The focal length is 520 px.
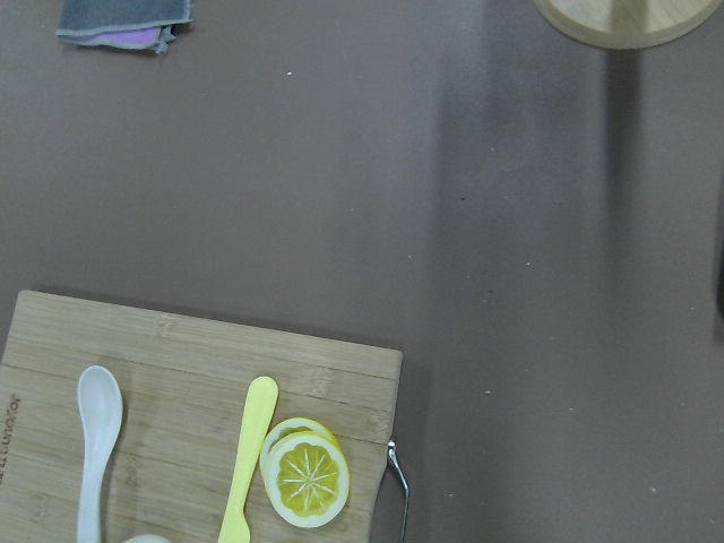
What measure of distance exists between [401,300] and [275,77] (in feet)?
0.724

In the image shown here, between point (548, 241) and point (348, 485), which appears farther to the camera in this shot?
point (548, 241)

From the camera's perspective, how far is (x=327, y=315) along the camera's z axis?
0.400 meters

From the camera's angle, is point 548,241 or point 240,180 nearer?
point 548,241

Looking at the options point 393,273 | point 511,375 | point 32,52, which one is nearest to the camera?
point 511,375

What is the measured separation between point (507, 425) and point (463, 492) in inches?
2.15

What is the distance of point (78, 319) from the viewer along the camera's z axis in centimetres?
43.1

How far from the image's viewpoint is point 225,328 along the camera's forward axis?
402 mm

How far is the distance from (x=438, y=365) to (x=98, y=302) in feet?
0.918

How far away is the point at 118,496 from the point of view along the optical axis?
395mm

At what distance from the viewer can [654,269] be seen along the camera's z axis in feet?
1.181

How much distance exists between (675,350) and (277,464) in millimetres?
278

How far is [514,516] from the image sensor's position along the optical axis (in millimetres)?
350

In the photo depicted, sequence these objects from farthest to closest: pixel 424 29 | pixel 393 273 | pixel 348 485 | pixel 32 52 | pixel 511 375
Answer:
1. pixel 32 52
2. pixel 424 29
3. pixel 393 273
4. pixel 511 375
5. pixel 348 485

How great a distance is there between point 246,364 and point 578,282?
24.8cm

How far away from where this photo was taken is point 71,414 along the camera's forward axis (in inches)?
16.37

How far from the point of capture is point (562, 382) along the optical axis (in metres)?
0.359

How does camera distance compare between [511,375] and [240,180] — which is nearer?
[511,375]

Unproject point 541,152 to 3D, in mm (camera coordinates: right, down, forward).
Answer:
(133, -88, 390)

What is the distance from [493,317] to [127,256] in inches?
12.04

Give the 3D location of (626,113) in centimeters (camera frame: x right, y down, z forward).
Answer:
(19.2, -11.4, 38.3)

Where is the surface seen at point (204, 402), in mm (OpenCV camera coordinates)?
(-120, 100, 395)

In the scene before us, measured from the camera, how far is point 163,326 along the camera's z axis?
1.358 ft
